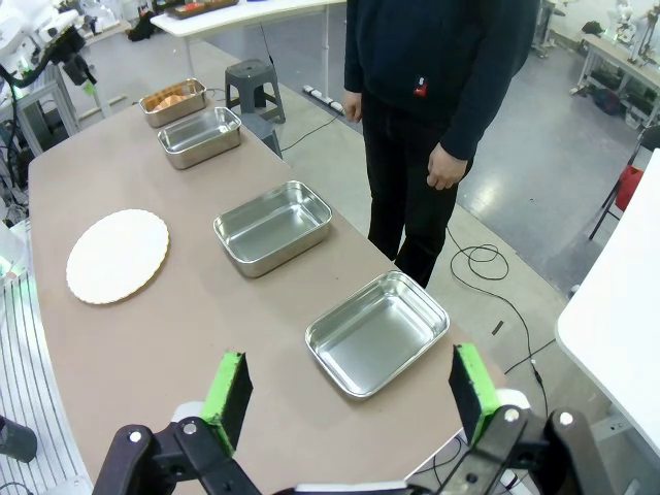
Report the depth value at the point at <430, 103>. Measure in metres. 0.77 meters.
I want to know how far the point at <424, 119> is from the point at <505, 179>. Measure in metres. 1.57 meters.
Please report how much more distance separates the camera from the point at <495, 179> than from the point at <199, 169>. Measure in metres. 1.34 meters.
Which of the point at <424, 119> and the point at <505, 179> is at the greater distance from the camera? The point at <505, 179>.
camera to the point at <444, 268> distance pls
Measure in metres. 1.70 meters.
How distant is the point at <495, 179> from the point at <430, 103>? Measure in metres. 1.58 meters.
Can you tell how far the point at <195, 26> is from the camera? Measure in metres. 1.51 meters.
